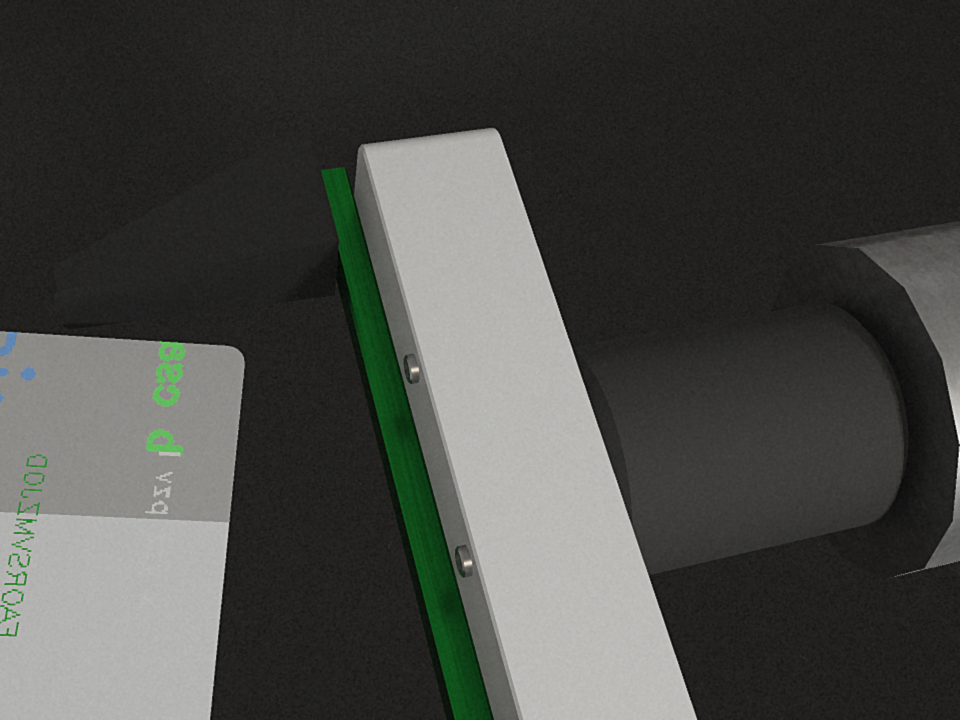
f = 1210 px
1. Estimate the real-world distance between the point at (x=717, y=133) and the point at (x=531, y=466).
Estimated: 133.3 centimeters.
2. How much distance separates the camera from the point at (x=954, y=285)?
20.7 centimeters from the camera.
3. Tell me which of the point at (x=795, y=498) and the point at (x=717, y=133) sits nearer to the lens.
The point at (x=795, y=498) is nearer.
